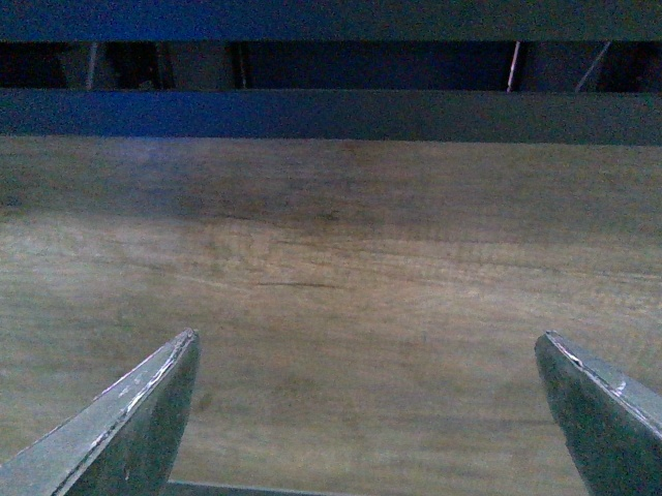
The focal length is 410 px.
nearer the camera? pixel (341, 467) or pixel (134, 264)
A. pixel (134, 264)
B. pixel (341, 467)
A
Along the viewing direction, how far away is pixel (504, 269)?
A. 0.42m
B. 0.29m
B
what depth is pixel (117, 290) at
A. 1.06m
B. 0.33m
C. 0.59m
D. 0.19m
B
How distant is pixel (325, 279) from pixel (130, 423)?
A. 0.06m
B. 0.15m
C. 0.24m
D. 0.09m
C
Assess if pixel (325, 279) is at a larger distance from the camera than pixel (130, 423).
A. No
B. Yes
B
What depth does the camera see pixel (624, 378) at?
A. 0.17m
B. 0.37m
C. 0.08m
C
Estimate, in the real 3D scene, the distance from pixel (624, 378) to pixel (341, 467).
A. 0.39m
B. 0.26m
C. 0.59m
A
